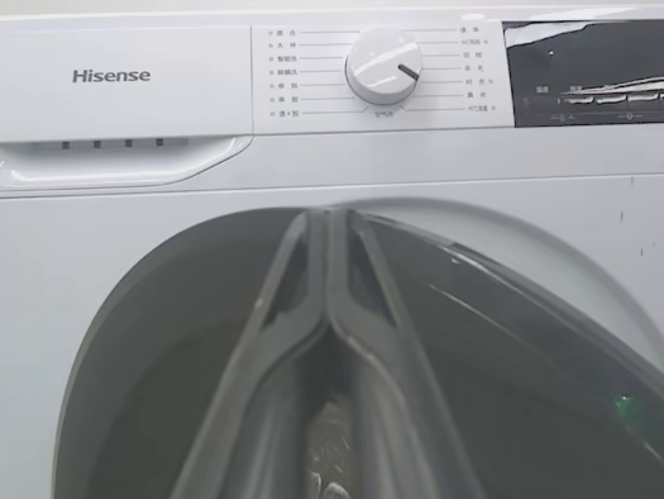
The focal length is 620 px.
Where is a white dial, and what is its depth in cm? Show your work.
Position in the image: (381, 69)
Opposite edges: (367, 100), (401, 31)
Span in pixels = √((401 - 367)² + (100 - 31)²) = 77 px
Physical span ≈ 5.6 cm
Distance from the camera = focal length × physical span / span in pixels = 620 × 5.6 / 77 = 45.1 cm
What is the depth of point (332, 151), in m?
0.454
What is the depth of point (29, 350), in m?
0.435
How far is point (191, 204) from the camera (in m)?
0.447
